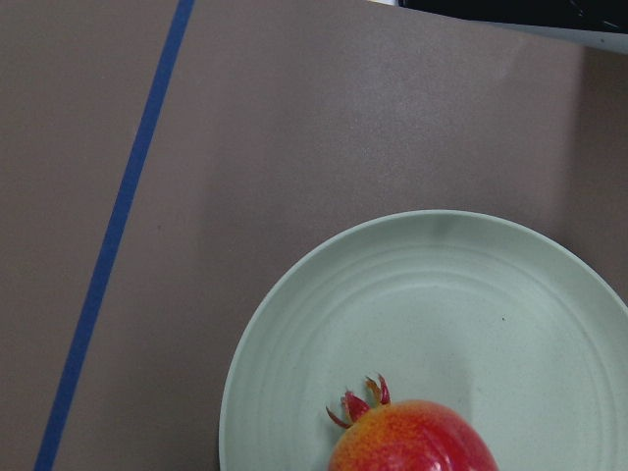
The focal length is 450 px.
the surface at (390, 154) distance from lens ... 27.8 centimetres
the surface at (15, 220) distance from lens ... 27.3 centimetres
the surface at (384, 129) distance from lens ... 28.0 centimetres
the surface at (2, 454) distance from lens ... 25.4 centimetres
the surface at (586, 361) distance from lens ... 25.0 centimetres
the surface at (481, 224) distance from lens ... 24.5 centimetres
